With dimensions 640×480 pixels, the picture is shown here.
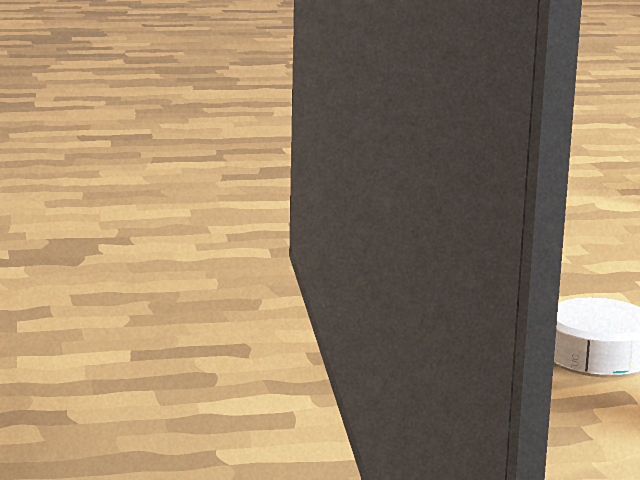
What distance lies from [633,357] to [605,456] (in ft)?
0.46

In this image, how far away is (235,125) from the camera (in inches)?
72.81

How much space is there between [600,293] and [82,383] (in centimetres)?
46.7

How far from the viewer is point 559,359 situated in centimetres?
115.2

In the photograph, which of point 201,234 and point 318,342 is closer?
point 318,342

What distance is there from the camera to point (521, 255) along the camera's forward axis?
15.74 inches

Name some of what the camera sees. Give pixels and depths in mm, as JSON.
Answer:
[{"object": "can", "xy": [598, 337], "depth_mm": 1130}]

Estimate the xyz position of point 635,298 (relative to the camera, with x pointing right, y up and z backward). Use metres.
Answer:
(0.270, -0.050, -1.306)

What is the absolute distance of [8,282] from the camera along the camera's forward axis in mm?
1307

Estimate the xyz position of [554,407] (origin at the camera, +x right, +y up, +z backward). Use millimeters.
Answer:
(167, -119, -1088)

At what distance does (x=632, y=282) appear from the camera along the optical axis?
134.5 centimetres

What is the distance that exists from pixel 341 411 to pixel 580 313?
1.526 feet

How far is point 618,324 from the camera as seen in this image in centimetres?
115.0

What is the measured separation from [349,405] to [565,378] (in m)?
0.46

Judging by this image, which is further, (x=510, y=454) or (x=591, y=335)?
(x=591, y=335)

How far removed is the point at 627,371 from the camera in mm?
1139

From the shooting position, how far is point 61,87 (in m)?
2.02

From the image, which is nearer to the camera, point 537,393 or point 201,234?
point 537,393
